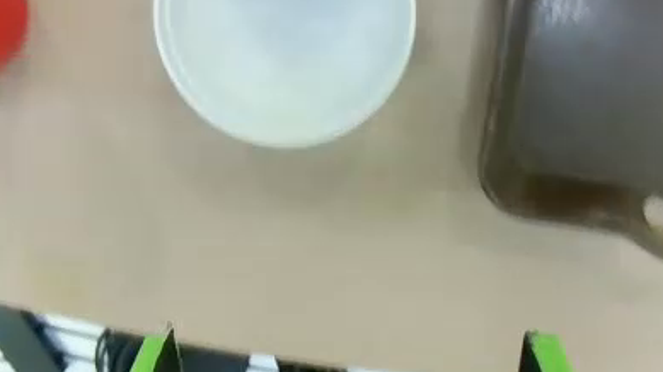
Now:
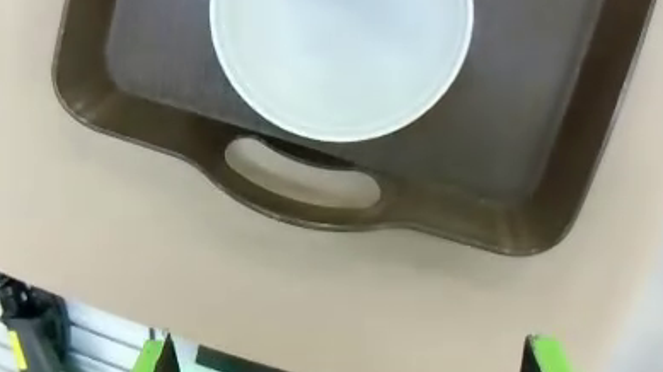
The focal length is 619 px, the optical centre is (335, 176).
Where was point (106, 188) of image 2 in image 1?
[508, 268]
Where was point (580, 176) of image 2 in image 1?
out of view
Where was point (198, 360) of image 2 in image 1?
out of view
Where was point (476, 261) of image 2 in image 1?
out of view
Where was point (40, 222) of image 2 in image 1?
[426, 315]
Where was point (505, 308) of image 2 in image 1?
out of view
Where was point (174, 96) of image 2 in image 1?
[585, 169]
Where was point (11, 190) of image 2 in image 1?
[390, 289]
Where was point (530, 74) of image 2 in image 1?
out of view
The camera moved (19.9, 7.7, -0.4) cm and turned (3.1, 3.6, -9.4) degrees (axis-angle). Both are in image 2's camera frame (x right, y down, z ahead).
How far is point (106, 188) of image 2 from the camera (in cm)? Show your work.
Match in image 1: (508, 268)
Lens distortion: too large to triangulate
Depth ≈ 34.4 cm
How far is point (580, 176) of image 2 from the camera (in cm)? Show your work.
Match in image 1: out of view, so can't triangulate
Depth ≈ 30.5 cm
